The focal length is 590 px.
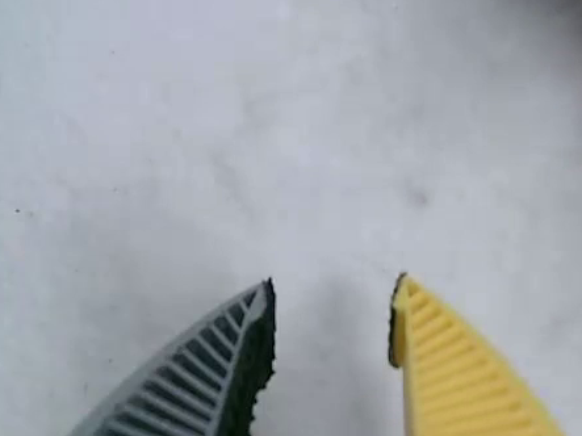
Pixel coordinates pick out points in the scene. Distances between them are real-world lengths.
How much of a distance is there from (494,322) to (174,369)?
10.0 centimetres

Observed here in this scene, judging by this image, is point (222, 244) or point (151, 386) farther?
point (222, 244)

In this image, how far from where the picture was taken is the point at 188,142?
0.736ft

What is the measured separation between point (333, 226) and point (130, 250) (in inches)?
3.23

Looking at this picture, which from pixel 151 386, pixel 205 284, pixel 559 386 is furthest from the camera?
pixel 205 284

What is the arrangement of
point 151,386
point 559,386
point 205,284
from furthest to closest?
1. point 205,284
2. point 559,386
3. point 151,386

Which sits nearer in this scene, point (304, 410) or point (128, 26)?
point (304, 410)

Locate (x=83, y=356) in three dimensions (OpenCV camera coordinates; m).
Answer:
(-0.076, 0.051, 0.225)

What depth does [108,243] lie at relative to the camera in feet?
0.76

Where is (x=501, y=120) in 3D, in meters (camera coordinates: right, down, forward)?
(0.064, -0.030, 0.176)

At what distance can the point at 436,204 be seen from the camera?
0.18 metres

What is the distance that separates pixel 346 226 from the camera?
191 mm

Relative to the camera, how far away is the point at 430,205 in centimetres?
18.0

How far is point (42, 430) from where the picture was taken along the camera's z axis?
0.736 ft

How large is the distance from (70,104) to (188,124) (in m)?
0.06

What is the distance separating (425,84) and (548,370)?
9.3 cm

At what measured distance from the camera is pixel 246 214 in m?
0.21

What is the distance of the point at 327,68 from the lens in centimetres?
20.5

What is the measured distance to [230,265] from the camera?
0.21 m

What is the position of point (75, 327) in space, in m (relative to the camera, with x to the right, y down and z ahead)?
(-0.081, 0.041, 0.229)

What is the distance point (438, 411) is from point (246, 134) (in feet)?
0.45

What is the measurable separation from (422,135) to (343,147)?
0.03 m
